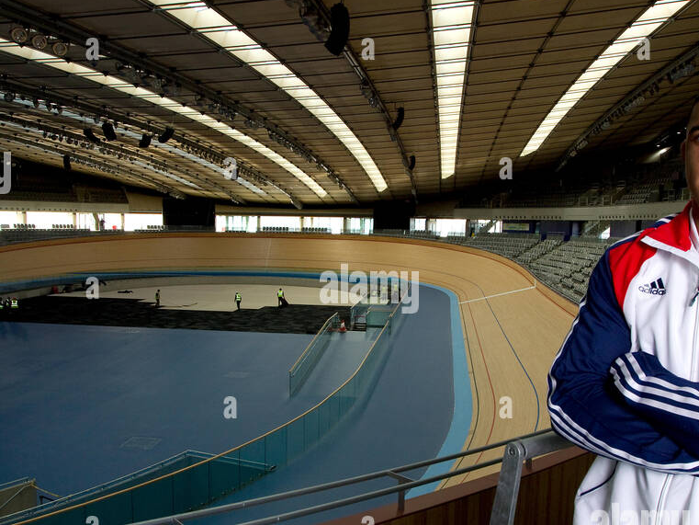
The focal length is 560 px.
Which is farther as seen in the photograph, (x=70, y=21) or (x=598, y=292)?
(x=70, y=21)

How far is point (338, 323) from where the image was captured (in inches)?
823

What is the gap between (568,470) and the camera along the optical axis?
12.8ft

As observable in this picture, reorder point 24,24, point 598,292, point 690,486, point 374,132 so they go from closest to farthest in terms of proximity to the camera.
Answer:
point 690,486 < point 598,292 < point 24,24 < point 374,132

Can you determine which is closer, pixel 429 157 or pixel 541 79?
pixel 541 79

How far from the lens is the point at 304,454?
32.8 feet

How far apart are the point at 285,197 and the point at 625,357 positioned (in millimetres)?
54128

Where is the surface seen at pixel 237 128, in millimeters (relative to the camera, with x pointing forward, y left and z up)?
(25968, 4893, 5766)

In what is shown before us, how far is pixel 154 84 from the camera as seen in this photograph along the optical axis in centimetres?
1811

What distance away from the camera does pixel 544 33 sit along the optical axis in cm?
1386

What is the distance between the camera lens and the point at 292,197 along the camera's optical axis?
2101 inches

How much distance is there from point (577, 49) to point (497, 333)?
7613 mm

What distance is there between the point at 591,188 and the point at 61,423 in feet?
105

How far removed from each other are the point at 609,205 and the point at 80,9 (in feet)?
81.0

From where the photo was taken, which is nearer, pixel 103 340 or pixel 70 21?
pixel 70 21

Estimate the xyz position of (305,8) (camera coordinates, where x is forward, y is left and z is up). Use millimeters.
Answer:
(11334, 806, 4700)

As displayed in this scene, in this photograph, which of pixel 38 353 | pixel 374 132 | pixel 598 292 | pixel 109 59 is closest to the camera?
pixel 598 292

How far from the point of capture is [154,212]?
188 ft

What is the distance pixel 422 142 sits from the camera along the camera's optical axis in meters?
27.8

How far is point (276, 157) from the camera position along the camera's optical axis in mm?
34258

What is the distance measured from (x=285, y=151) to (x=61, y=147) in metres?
14.3

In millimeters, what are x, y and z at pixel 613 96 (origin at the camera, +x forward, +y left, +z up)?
(20374, -9305, 5750)

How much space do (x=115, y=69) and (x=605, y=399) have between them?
59.4ft
